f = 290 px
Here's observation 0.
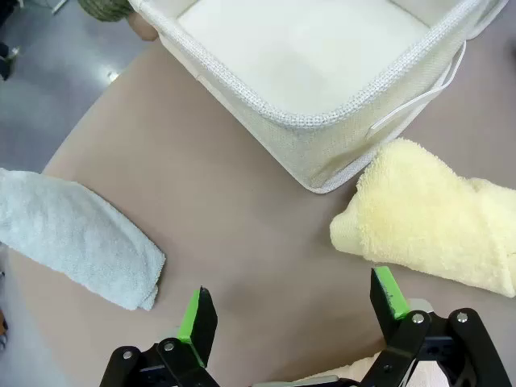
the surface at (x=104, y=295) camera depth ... 24.2 cm
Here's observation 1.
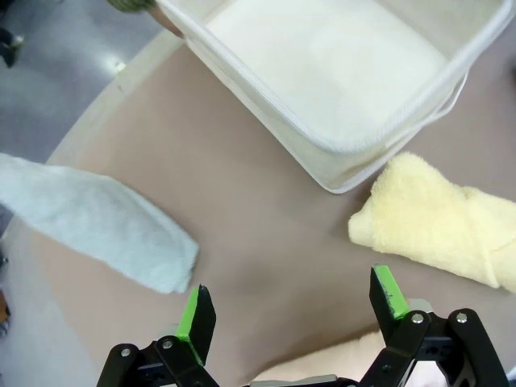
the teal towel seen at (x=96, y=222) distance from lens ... 24.0 cm
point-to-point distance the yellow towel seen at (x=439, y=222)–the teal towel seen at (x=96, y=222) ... 28.6 cm
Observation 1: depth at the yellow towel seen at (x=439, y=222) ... 18.4 cm
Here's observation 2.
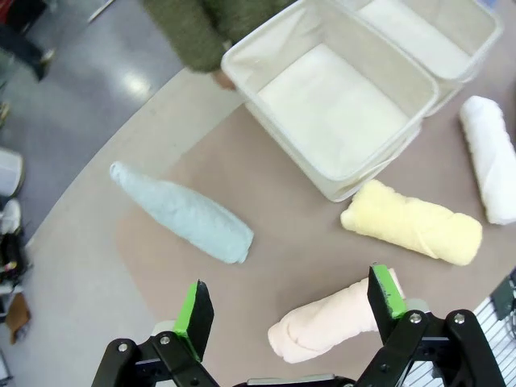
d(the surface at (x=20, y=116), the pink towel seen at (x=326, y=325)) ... 341.1 cm
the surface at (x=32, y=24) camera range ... 261.3 cm
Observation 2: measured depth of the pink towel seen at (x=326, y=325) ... 38.6 cm
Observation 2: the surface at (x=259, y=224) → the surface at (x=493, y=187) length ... 41.4 cm
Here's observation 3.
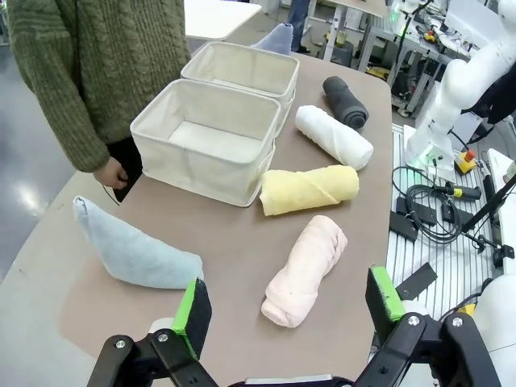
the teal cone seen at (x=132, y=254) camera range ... 43.2 cm
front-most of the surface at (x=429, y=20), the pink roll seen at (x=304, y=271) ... The pink roll seen at (x=304, y=271)
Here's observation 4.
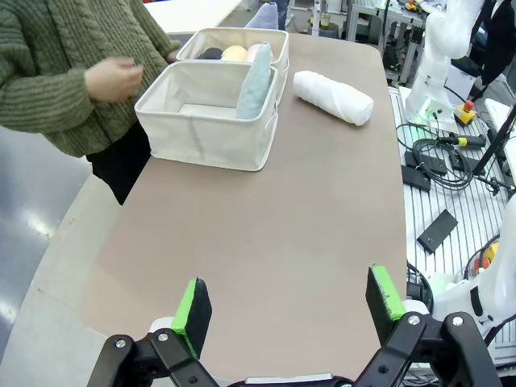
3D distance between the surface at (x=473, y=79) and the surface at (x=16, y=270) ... 369.1 cm
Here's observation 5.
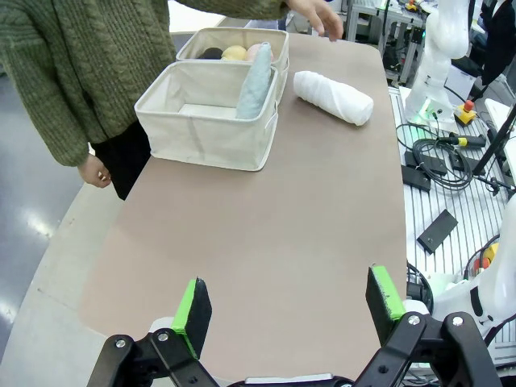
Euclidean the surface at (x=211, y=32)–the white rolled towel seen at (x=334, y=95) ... 43.9 cm
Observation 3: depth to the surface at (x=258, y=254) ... 57.6 cm
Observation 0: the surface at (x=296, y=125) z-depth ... 11.0 cm
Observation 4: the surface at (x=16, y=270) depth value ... 139.1 cm
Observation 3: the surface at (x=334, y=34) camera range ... 207.5 cm
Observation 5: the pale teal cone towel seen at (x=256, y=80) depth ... 59.2 cm
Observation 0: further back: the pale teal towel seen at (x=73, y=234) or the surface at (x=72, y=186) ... The surface at (x=72, y=186)
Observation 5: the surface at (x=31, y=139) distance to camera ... 214.6 cm
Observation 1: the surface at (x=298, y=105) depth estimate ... 29.1 cm
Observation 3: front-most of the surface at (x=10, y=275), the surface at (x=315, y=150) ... The surface at (x=315, y=150)
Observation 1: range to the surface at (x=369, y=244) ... 21.6 cm
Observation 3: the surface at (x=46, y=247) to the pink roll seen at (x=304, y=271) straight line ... 162.6 cm
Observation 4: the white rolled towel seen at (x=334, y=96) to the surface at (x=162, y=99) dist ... 42.9 cm
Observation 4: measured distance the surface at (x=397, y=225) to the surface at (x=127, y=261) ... 54.2 cm
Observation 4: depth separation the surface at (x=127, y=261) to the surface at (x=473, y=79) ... 129.0 cm
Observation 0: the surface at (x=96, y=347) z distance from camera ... 28.1 cm
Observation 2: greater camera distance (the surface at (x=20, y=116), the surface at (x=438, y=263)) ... The surface at (x=20, y=116)
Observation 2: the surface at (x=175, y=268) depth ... 54.8 cm
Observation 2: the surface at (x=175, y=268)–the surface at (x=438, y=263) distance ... 48.8 cm
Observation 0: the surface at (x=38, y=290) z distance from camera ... 31.3 cm
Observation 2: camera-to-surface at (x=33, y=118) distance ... 218.5 cm
